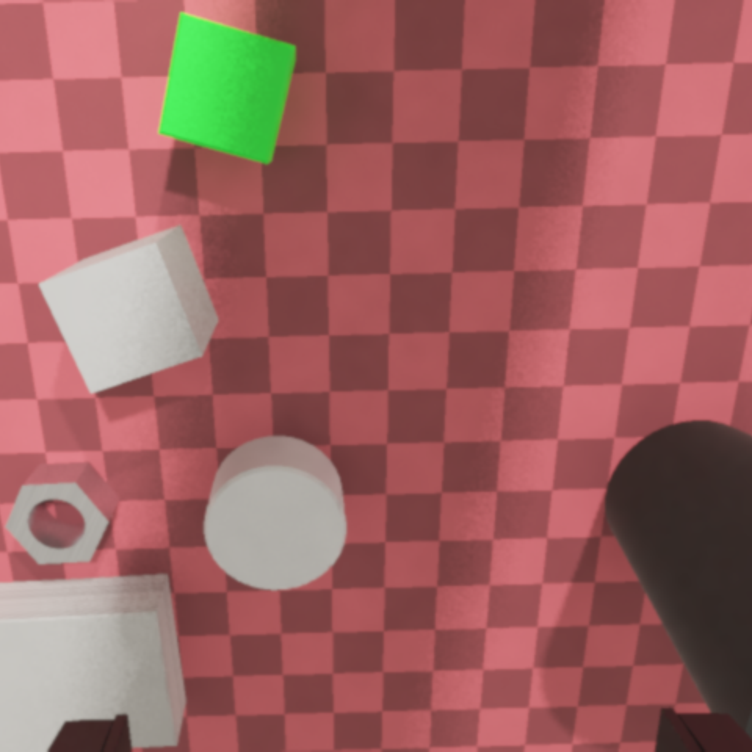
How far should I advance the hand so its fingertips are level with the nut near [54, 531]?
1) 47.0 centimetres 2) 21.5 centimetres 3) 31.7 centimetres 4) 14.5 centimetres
4) 14.5 centimetres

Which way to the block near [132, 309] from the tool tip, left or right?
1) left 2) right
1) left

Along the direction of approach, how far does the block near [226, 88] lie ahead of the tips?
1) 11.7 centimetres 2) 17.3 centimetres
1) 11.7 centimetres

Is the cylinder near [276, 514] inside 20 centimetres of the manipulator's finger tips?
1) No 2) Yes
2) Yes

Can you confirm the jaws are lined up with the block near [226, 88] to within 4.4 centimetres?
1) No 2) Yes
1) No

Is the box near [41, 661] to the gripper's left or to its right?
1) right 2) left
2) left

